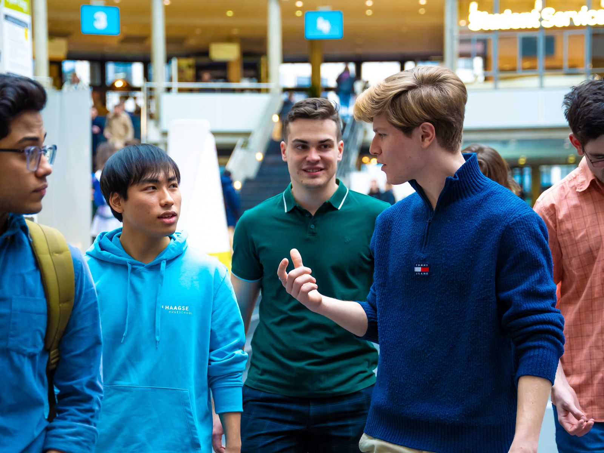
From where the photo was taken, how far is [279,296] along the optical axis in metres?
2.89

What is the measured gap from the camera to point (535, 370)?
5.42ft

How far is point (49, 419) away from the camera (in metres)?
1.68

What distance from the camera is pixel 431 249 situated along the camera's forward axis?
1888 mm

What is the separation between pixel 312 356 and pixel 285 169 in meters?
14.9

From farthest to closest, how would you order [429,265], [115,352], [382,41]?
[382,41] → [115,352] → [429,265]

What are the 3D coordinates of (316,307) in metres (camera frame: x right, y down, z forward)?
(0.05, 0.27, 2.10)

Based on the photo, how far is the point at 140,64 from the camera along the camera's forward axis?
32250 millimetres

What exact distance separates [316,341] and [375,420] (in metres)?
0.80

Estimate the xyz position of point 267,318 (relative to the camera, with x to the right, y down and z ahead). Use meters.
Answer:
(-0.16, 0.42, 2.91)

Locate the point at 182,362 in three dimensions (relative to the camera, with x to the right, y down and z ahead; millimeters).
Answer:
(-423, 483, 2273)

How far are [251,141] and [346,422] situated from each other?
16728 mm

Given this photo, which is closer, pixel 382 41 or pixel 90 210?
pixel 90 210

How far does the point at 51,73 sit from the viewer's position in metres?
30.5

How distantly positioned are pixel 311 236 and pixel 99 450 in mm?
1255

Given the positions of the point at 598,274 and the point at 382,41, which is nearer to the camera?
the point at 598,274

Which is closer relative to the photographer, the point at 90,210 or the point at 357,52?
the point at 90,210

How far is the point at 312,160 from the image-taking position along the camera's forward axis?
2891 mm

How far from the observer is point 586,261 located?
8.11 feet

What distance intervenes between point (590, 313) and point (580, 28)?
72.8 feet

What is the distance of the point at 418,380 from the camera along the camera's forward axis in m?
1.87

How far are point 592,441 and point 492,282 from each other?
3.43 ft

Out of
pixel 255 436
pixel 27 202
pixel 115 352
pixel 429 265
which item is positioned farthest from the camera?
pixel 255 436
